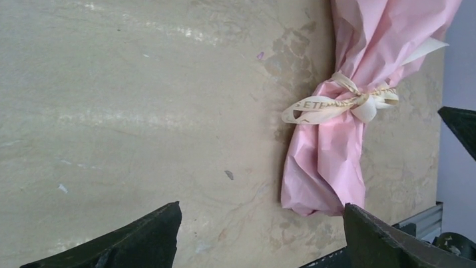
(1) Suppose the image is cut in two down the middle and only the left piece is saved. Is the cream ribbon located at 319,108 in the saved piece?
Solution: no
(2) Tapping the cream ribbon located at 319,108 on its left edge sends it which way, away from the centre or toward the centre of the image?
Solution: away from the centre
